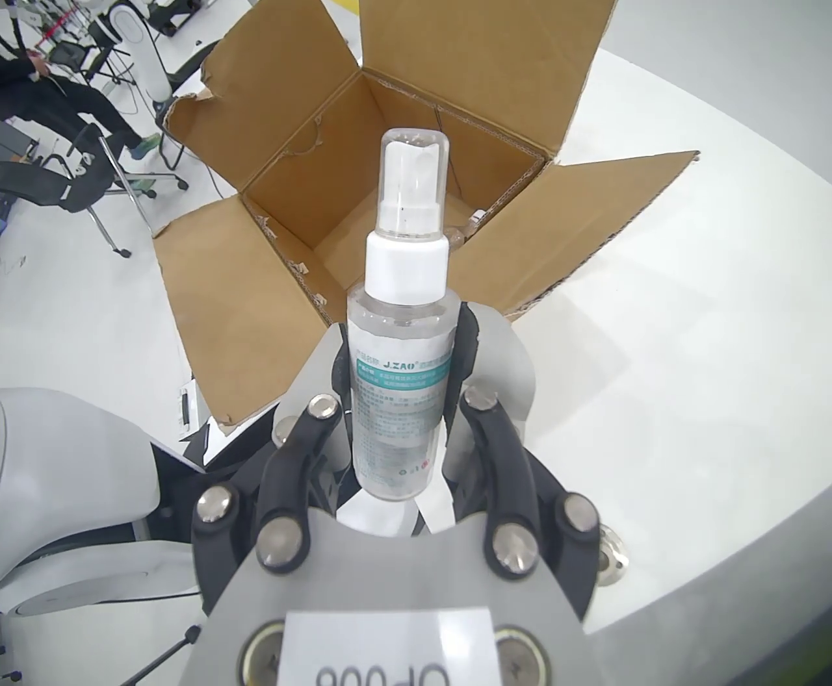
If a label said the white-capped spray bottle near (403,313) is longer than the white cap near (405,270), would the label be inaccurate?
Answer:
no
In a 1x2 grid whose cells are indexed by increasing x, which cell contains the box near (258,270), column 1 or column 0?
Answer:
column 0
